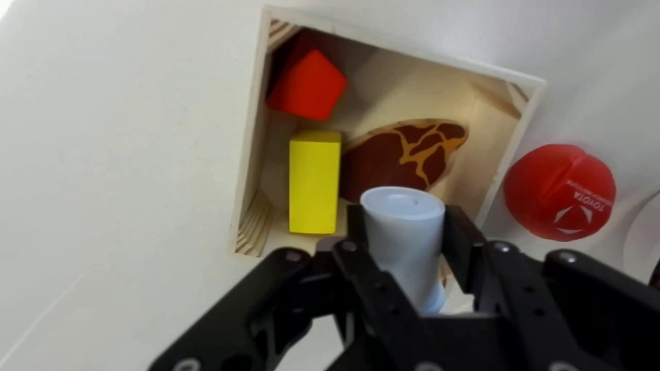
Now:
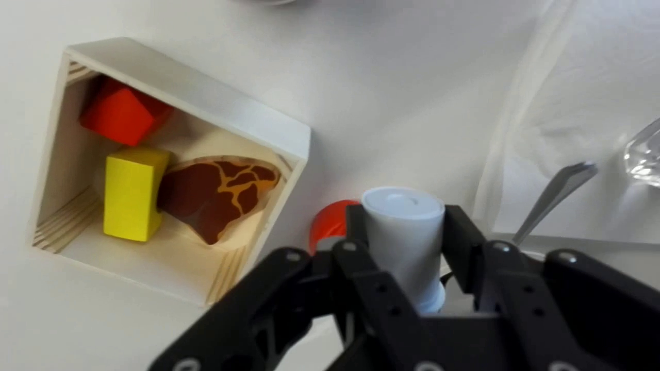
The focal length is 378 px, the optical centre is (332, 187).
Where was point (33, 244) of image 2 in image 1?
[236, 250]
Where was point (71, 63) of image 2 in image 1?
[271, 22]
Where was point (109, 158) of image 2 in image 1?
[292, 143]
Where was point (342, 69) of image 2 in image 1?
out of view
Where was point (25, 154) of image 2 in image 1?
[190, 165]
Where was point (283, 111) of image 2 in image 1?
[463, 53]
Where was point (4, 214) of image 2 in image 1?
[174, 235]
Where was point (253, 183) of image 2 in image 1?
[440, 145]
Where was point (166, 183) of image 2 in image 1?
[344, 164]
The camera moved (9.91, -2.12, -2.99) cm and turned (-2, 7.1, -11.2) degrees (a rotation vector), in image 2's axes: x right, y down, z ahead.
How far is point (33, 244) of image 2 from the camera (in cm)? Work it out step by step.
In image 1: (236, 250)
Lens distortion: small
Corrected for the turn = (236, 250) rotated by (2, -7.1, 11.2) degrees = (175, 214)
Shift in x = 175 - 33 = 142 px
Pixels from centre = 175 - 332 = -157 px
Depth = (focal length · move right - pixels from centre · move ahead) / shift = (378 · 9.91 - (-157) · (-2.99)) / 142 = (3745.98 - 469.43) / 142 = 3276.55 / 142 = 23.1 cm
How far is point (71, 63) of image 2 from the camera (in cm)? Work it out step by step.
In image 1: (271, 22)
Lens distortion: small
Corrected for the turn = (271, 22) rotated by (2, -7.1, 11.2) degrees = (257, -12)
Shift in x = 257 - 71 = 186 px
Pixels from centre = 257 - 332 = -75 px
Depth = (focal length · move right - pixels from centre · move ahead) / shift = (378 · 9.91 - (-75) · (-2.99)) / 186 = (3745.98 - 224.25) / 186 = 3521.73 / 186 = 18.9 cm
